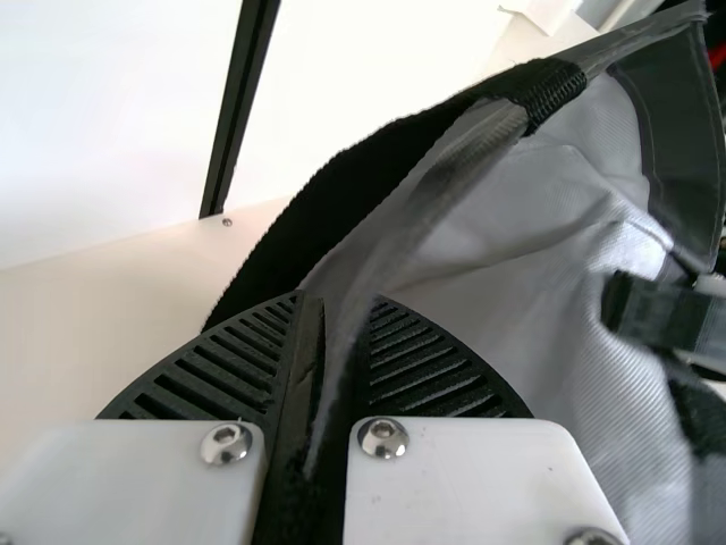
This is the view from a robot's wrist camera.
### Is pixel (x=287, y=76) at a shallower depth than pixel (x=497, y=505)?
No.

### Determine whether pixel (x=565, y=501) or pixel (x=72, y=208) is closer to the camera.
pixel (x=565, y=501)

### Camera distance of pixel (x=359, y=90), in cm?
65.1

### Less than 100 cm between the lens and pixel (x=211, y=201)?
Yes.

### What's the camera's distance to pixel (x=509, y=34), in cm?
80.5

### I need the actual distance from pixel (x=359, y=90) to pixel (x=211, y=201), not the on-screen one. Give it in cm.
27.0

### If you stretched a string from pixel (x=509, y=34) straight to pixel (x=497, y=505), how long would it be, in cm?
90.8

